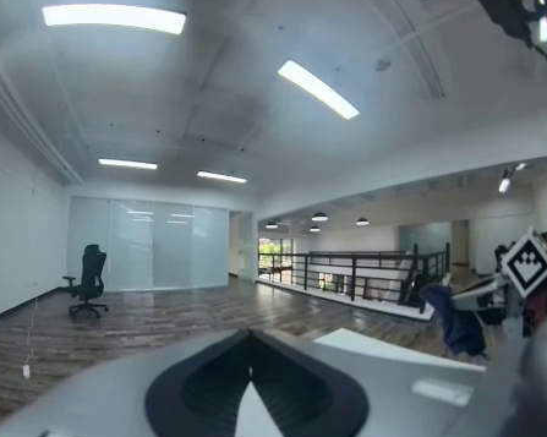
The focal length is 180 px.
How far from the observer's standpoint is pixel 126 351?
3.674 feet

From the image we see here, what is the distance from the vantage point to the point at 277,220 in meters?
5.30

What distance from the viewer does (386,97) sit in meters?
2.40

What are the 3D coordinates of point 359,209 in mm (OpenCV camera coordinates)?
(2420, -272, 5133)

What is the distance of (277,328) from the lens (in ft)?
6.80

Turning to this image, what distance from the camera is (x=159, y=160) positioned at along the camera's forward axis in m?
3.89

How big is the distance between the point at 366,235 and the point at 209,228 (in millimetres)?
4201

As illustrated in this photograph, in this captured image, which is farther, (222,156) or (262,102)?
(222,156)

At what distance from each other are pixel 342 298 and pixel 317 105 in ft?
11.31

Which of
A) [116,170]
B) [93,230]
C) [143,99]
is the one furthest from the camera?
[116,170]

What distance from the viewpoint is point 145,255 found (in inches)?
133.83

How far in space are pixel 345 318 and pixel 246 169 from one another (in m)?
4.09

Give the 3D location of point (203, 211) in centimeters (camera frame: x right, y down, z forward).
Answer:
(-174.9, -21.3, 445.2)

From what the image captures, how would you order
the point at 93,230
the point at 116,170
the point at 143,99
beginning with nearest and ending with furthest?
1. the point at 143,99
2. the point at 93,230
3. the point at 116,170

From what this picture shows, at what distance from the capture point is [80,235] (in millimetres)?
2580

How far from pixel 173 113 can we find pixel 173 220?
92.46 inches

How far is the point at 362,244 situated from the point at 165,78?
5546mm

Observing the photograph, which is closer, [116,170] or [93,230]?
[93,230]

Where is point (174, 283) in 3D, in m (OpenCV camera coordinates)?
(-2.273, 1.484, 3.689)

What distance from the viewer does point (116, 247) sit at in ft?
9.98

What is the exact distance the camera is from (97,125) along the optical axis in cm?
236.9

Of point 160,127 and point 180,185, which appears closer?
point 160,127

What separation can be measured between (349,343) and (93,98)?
4.04m
